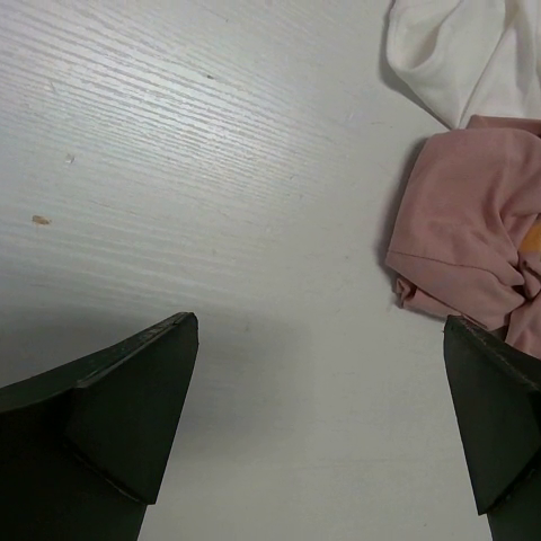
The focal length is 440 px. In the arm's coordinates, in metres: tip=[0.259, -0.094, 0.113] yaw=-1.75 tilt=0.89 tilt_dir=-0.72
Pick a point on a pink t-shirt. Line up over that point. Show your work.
Pink t-shirt: at (488, 213)
Where the gripper would land: (223, 280)
Offset right in the image ≈ 0.165 m
Offset up in the image ≈ 0.034 m
Image right, in the arm's axes = (cos(yaw), sin(yaw)) = (cos(-1.75), sin(-1.75)) = (-0.178, -0.984)
Image up, in the arm's axes = (-sin(yaw), cos(yaw)) = (0.984, -0.178)
Move = offset right × image right + offset up × image up = 0.165 × (-0.178, -0.984) + 0.034 × (0.984, -0.178) = (0.004, -0.168) m
New position = tip + move = (0.259, -0.094) + (0.004, -0.168) = (0.263, -0.262) m
Length of the move = √(0.004² + (-0.168)²) = 0.168 m
Already lined up (within 0.02 m)? 0.168 ≥ 0.02, so no
